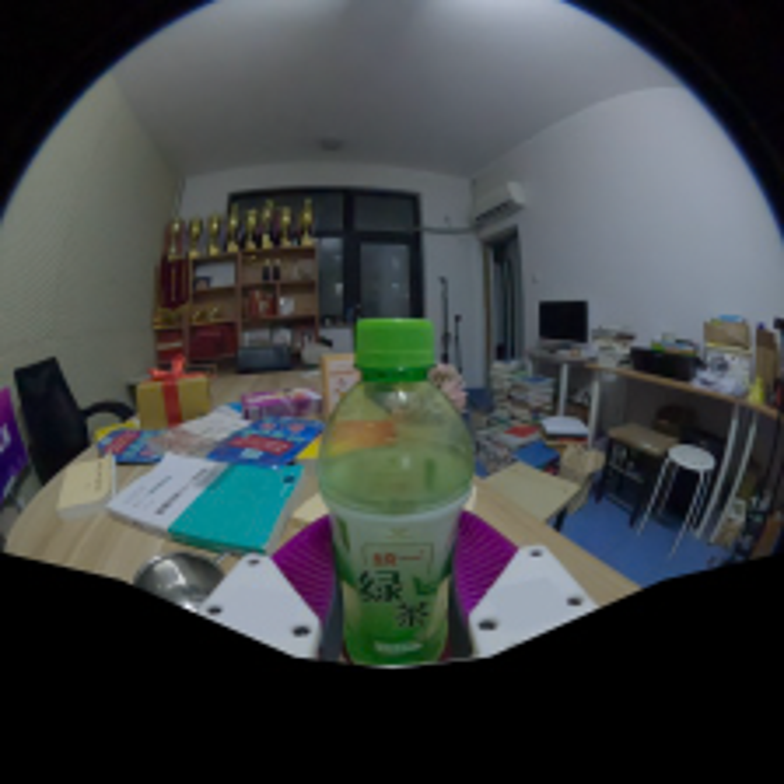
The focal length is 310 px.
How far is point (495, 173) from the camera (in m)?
2.750
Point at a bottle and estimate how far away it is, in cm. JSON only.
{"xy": [397, 460], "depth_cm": 9.0}
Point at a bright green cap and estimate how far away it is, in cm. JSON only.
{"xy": [383, 344], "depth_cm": 9.7}
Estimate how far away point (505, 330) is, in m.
3.474
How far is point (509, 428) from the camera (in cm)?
190.2
